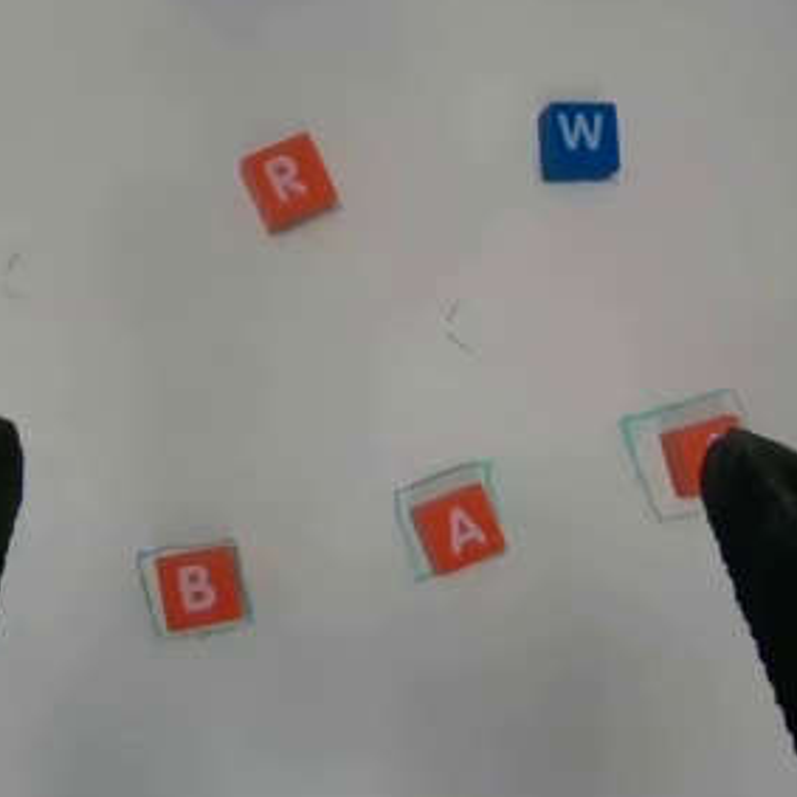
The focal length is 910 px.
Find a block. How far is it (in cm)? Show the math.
Position in the image: (285, 170)
Edges: (252, 199), (324, 166)
Apparent span = sqrt((324 - 252)^2 + (199 - 166)^2) = 79 px
Physical span ≈ 3.2 cm
Depth = focal length * physical span / apparent span = 910 * 3.2 / 79 = 36.9 cm
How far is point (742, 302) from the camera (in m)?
0.408
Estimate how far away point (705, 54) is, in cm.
41.1
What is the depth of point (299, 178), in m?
0.369
